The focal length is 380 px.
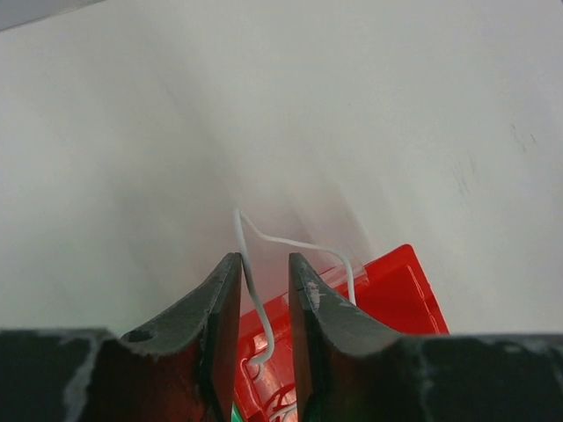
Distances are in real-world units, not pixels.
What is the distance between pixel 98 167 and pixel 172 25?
0.362 ft

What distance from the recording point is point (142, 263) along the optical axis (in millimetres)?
226

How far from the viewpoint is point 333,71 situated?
30.0 centimetres

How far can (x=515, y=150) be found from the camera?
0.369m

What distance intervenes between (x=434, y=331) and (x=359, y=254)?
8.9 centimetres

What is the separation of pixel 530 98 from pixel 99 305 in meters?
0.431

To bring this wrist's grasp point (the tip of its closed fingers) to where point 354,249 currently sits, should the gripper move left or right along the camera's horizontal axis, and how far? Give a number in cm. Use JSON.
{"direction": "right", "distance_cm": 6.1}

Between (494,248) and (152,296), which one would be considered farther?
(494,248)

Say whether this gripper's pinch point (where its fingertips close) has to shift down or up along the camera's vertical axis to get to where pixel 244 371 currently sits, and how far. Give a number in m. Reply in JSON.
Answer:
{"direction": "down", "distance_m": 0.051}

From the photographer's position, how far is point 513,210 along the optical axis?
357 millimetres

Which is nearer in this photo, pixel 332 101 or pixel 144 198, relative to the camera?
pixel 144 198

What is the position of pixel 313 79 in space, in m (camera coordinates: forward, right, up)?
(0.292, 0.024, 0.101)

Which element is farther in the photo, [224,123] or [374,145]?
[374,145]

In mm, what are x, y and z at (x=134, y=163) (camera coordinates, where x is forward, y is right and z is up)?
(232, -92, 30)

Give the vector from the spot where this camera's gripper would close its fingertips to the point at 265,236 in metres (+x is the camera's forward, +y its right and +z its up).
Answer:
(0.108, -0.004, 0.002)

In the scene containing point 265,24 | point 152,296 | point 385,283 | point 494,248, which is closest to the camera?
point 385,283

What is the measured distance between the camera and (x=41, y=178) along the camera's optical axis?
21.1cm

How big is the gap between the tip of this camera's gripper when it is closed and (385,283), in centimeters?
8.6

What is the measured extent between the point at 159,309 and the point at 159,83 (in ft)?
0.473

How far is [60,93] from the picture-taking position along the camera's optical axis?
22.1 cm

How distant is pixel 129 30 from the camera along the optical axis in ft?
0.795

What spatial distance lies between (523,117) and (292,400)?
34.4cm

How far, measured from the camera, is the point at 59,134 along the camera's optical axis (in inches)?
8.59

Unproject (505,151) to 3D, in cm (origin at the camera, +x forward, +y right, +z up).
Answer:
(36.3, 21.1, 5.6)

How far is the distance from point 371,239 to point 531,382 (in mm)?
265

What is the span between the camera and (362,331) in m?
0.075

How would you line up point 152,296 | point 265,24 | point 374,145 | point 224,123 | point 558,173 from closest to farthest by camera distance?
point 152,296
point 224,123
point 265,24
point 374,145
point 558,173
